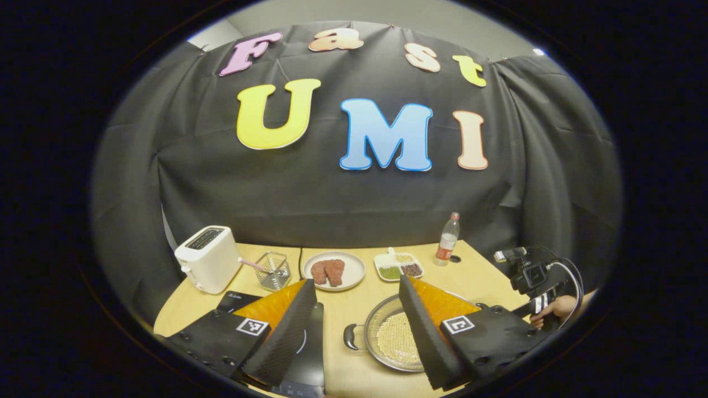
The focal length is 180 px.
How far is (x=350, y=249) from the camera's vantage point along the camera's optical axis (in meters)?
0.728

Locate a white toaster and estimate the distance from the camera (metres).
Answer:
(208,259), 0.361 metres

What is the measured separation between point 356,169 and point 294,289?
588 mm

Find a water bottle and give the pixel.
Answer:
[448, 238]

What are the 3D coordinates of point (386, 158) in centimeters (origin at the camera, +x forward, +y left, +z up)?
(67.2, -12.6, 17.8)

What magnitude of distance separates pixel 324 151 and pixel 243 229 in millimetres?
537

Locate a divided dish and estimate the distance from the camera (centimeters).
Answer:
(399, 266), 58.7 centimeters

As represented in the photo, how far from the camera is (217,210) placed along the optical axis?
25.80 inches

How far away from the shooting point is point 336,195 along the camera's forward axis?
688mm

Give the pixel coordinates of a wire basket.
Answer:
[274,271]

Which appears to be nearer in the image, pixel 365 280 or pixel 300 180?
pixel 365 280

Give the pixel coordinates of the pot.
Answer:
(382,360)

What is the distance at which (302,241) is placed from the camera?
0.732m

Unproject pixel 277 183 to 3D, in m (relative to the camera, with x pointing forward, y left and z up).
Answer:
(0.654, 0.298, 0.070)

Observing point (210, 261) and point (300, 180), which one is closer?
point (210, 261)

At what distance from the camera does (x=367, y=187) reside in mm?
687

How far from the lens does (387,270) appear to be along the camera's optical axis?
1.863ft

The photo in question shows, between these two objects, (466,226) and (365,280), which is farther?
(466,226)

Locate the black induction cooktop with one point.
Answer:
[311,356]

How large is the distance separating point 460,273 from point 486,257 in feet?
1.782

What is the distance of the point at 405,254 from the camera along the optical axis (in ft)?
2.159

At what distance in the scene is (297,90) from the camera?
57.5cm

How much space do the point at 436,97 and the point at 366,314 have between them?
0.977 meters
